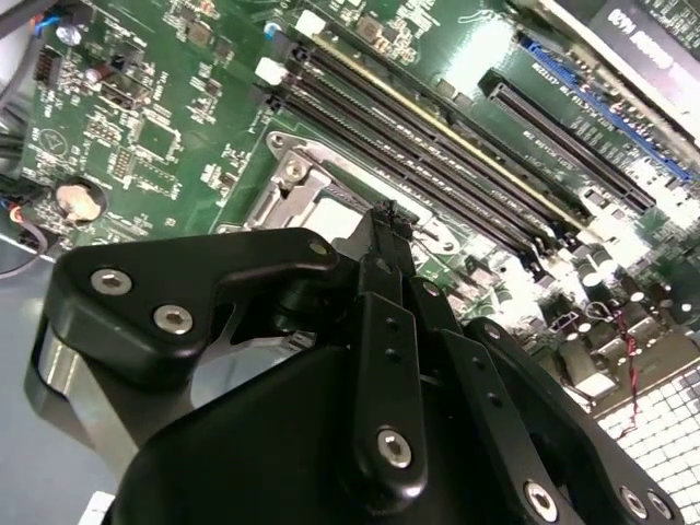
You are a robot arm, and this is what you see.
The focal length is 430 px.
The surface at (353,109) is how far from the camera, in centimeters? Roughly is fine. About 17cm.
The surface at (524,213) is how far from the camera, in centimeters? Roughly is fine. About 20cm.
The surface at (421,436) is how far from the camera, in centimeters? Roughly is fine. About 7cm.
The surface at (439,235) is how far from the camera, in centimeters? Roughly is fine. About 21cm.
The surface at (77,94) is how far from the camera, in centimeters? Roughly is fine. About 18cm.
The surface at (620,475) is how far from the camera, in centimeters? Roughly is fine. About 8cm.
